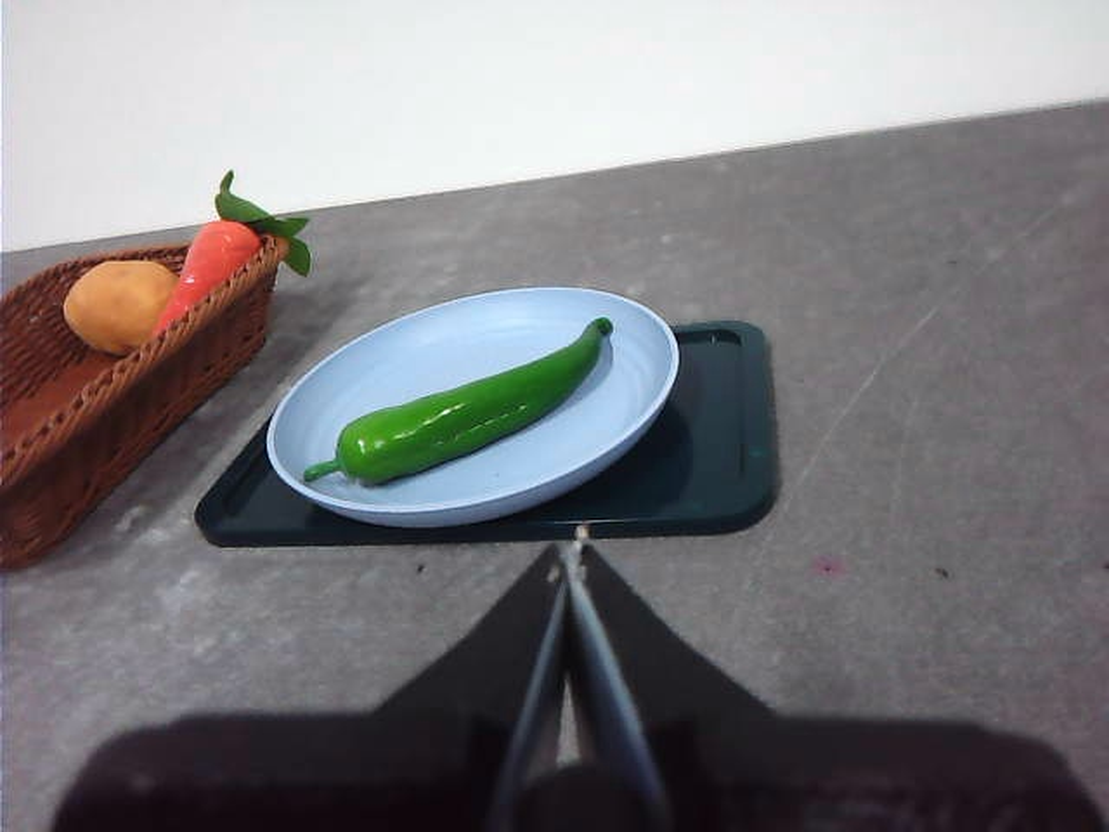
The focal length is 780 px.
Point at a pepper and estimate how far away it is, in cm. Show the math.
Position in the image: (460, 418)
Opposite edges: (453, 389), (478, 450)
Span in the image = √((478 - 453)² + (450 - 389)²) = 66 px
Physical span ≈ 3.1 cm
Distance = focal length × physical span / span in the image = 780 × 3.1 / 66 = 36.6 cm
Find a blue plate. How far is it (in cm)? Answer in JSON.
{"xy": [633, 347], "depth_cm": 39.9}
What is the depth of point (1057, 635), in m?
0.239
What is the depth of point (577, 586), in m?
0.111
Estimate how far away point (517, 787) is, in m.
0.082
